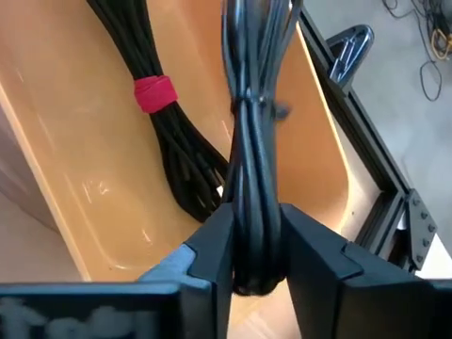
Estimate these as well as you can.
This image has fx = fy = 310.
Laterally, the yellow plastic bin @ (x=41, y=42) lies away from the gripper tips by 11.6cm to the left.
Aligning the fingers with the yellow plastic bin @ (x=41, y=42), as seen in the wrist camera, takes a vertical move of 6.1cm up.
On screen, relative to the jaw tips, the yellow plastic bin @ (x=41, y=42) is higher.
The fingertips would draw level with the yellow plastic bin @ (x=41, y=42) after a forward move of 8.4cm.
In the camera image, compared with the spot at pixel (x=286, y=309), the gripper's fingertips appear higher.
